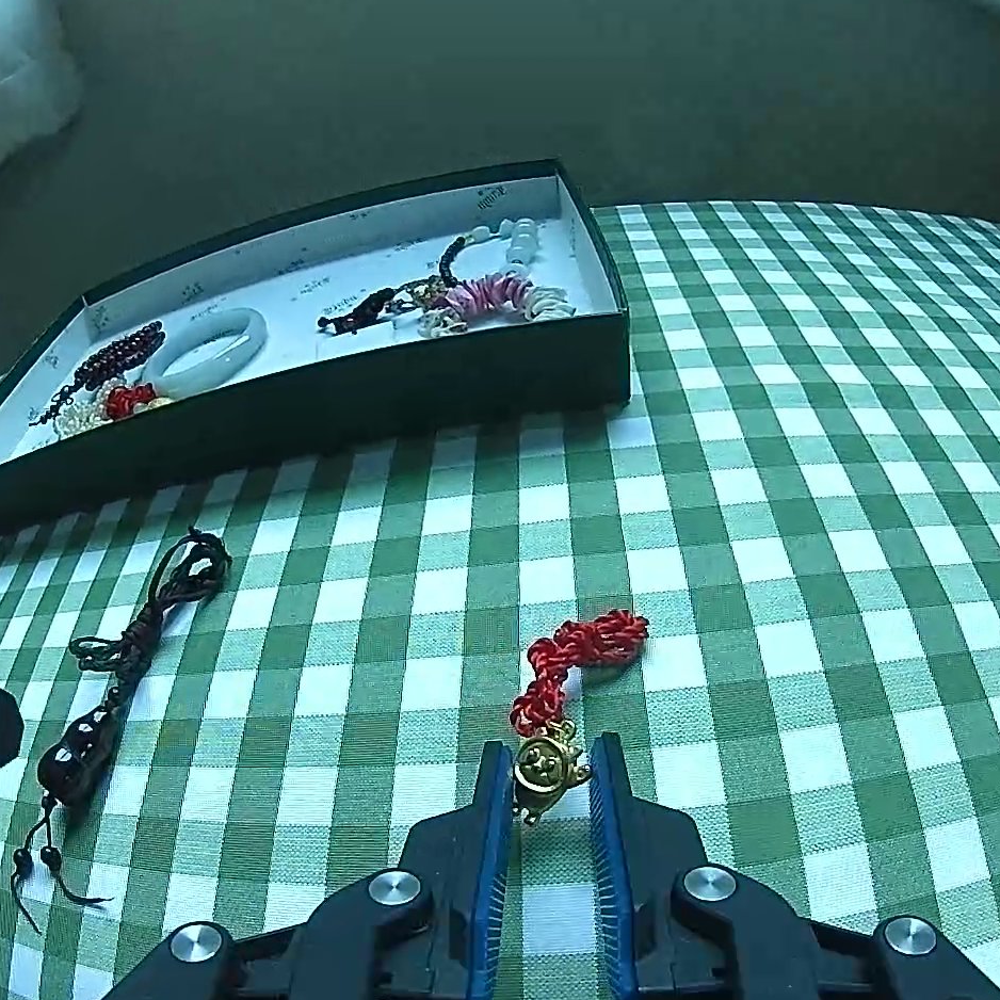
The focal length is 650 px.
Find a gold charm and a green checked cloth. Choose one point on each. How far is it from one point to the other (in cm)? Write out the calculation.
Gold charm: pixel (547, 762), depth: about 12.4 cm
Green checked cloth: pixel (998, 657), depth: about 13.9 cm
Gap in the image plane: about 11.6 cm
Depth gap = 13.9 - 12.4 = 1.5 cm
Distance = sqrt(gap in the image plane^2 + depth gap^2) = sqrt(11.6^2 + 1.5^2) = 11.7 cm
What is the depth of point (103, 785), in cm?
13.9
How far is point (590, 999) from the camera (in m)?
0.10
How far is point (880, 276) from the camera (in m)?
0.27
